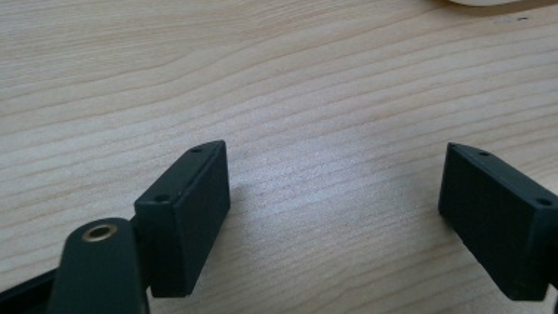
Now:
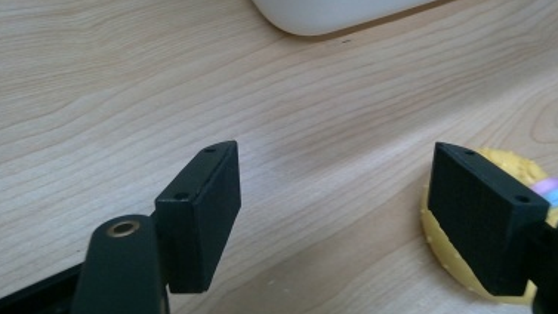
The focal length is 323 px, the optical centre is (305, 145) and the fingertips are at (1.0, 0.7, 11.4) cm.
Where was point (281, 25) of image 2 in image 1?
out of view
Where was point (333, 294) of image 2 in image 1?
out of view
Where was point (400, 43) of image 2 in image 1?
out of view
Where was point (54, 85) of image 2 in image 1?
[168, 36]
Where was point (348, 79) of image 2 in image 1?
[529, 65]
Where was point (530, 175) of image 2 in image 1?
out of view
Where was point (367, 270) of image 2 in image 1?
out of view
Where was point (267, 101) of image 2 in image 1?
[417, 81]
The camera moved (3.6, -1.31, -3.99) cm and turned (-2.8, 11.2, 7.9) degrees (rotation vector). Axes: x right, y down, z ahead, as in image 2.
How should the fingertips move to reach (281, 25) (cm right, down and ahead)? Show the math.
In image 1: out of view, so can't triangulate
Depth by eye: about 18.7 cm
Right of the camera = (x - centre x) * depth / focal length = (281 - 305) * 18.7 / 323 = -1.4 cm
Down from the camera = (y - centre y) * depth / focal length = (25 - 145) * 18.7 / 323 = -6.9 cm
From the fingertips = (right, down, depth) - fingertips = (-1.4, -6.9, 18.7) - (1.0, 0.7, 11.4) = (-2.4, -7.6, 7.3) cm
Between the fingers? no
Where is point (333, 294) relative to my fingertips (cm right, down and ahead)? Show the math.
In image 1: out of view, so can't triangulate
Depth by eye: about 13.5 cm
Right of the camera = (x - centre x) * depth / focal length = (333 - 305) * 13.5 / 323 = 1.2 cm
Down from the camera = (y - centre y) * depth / focal length = (294 - 145) * 13.5 / 323 = 6.2 cm
From the fingertips = (right, down, depth) - fingertips = (1.2, 6.2, 13.5) - (1.0, 0.7, 11.4) = (0.2, 5.5, 2.1) cm
Between the fingers? no
